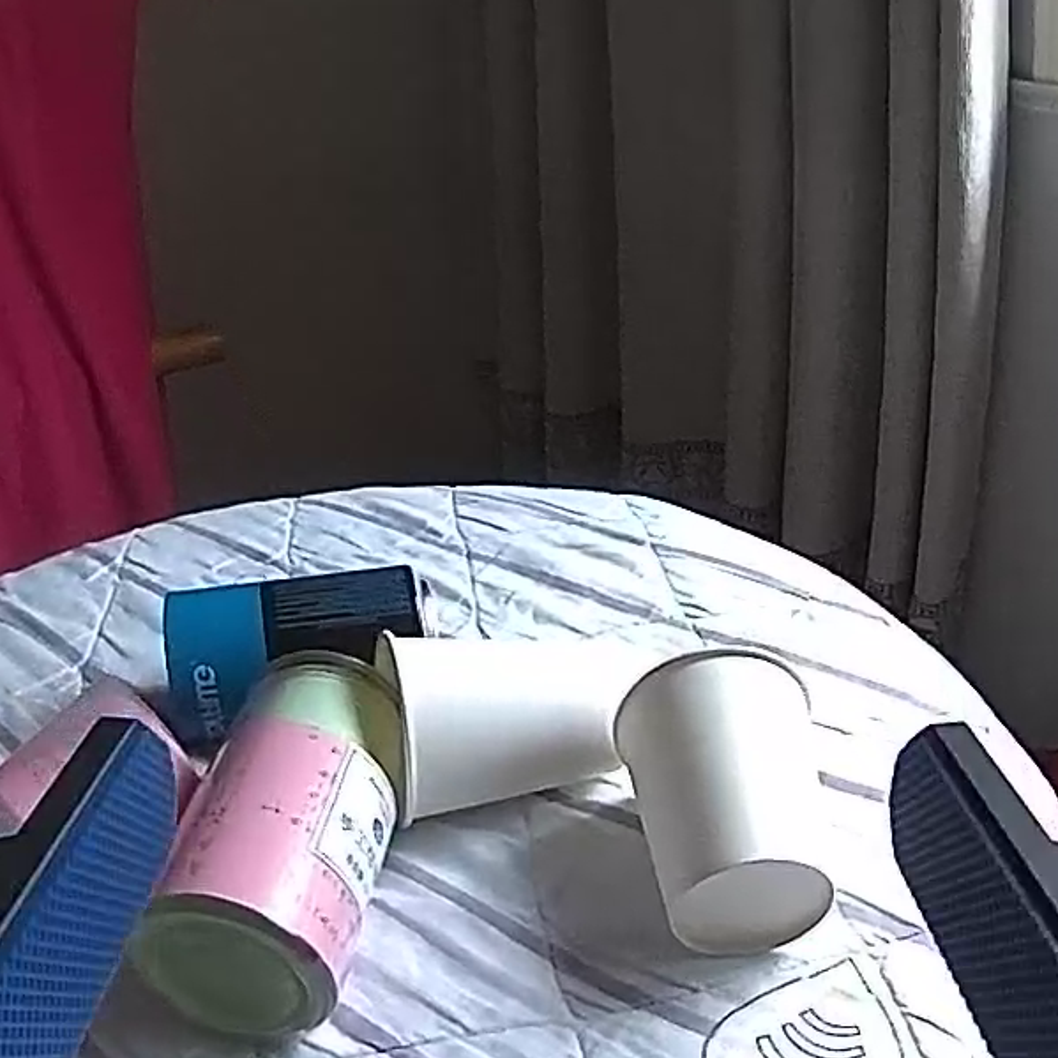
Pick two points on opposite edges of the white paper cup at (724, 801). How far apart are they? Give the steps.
Physical span ~ 5.8 cm
Edge pixels: (641, 818), (818, 783)
Span in the image = sqrt((818 - 641)**2 + (818 - 783)**2) = 180 px
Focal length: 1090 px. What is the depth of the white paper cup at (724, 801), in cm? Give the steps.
Distance = focal length * physical span / span in the image = 1090 * 5.8 / 180 = 35.1 cm
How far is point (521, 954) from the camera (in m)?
0.33
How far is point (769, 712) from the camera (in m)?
0.35
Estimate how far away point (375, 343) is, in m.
1.67
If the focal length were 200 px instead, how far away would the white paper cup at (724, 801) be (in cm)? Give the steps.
Distance = focal length * physical span / span in the image = 200 * 5.8 / 180 = 6.4 cm
